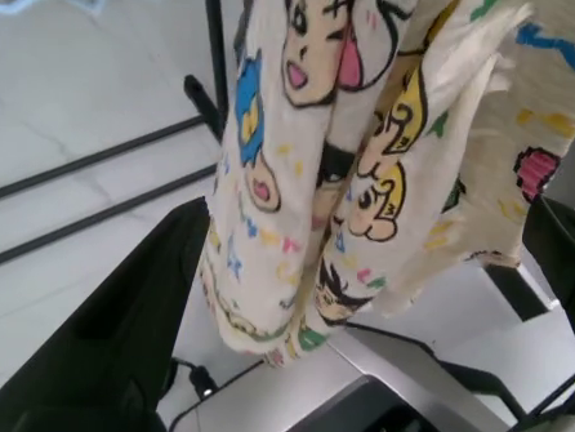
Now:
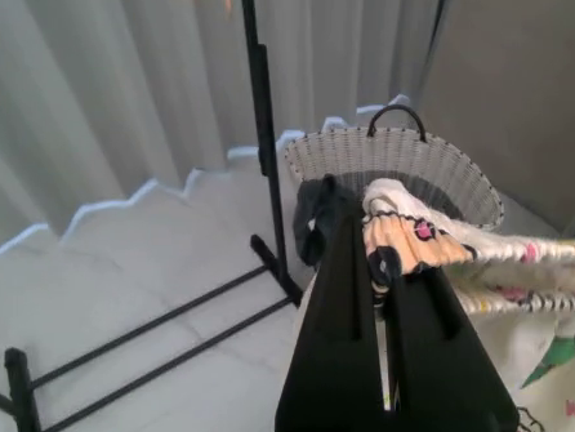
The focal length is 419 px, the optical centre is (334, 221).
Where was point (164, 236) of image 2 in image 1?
[65, 64]
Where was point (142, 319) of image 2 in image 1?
[30, 168]
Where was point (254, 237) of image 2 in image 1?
[189, 79]
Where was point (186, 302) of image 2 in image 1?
[93, 152]
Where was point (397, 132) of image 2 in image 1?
out of view
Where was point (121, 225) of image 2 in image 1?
[1, 40]
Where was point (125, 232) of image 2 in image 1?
[7, 51]
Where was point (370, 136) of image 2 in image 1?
out of view
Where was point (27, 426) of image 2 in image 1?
out of view
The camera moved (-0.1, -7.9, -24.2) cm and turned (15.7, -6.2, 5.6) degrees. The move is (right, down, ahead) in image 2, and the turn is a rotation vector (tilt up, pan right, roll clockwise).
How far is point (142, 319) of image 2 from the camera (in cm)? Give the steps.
Match in image 1: (30, 168)
Lens distortion: small
Corrected for the turn = (30, 168) rotated by (-15.7, 6.2, -5.6) degrees = (93, 309)
Parallax in x = 93 - 142 = -49 px
Pixels from centre = 93 - 334 = -241 px
Depth = (focal length * move right - pixels from centre * move ahead) / parallax = (419 * (-0.1) - (-241) * (-24.2)) / (-49) = (-41.9 - 5832.2) / (-49) = -5874.1 / (-49) = 119.9 cm
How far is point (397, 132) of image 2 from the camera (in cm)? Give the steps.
Match in image 1: out of view, so can't triangulate
Depth by eye: about 105.1 cm
